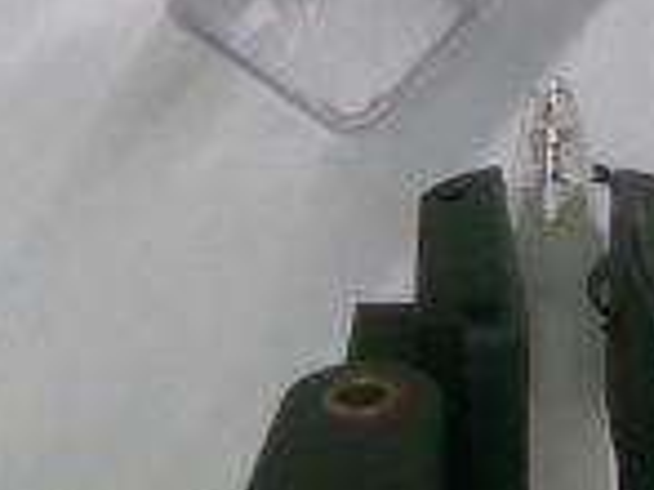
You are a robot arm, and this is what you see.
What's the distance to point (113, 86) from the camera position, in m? 0.227 m.
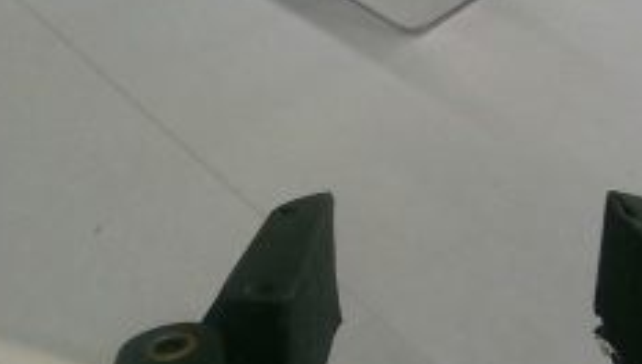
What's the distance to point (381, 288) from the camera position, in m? 0.167 m.
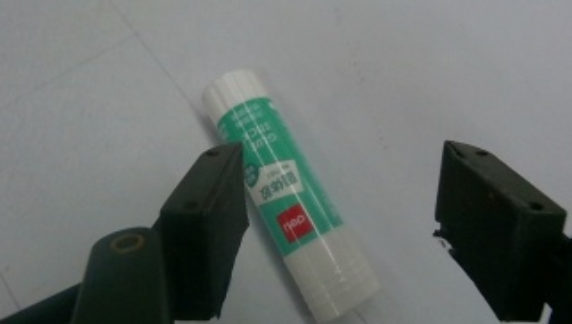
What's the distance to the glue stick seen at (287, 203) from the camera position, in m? 0.138 m.
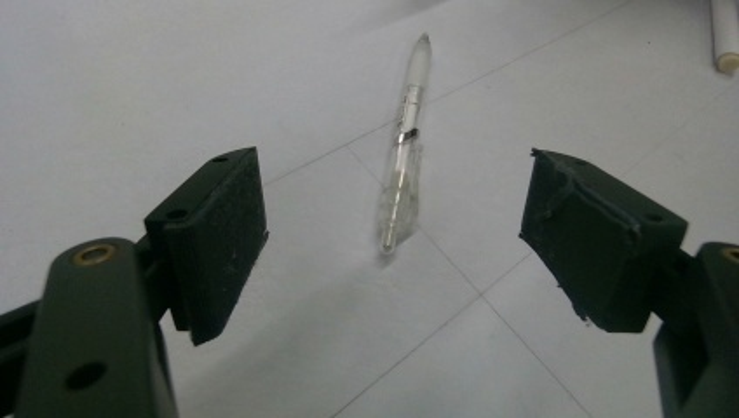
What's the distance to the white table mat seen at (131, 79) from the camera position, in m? 0.197 m.
